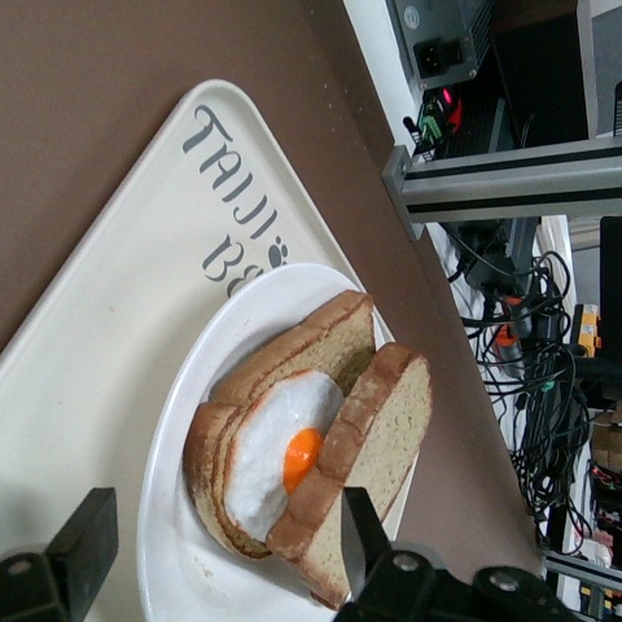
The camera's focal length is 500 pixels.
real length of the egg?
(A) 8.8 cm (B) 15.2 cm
A

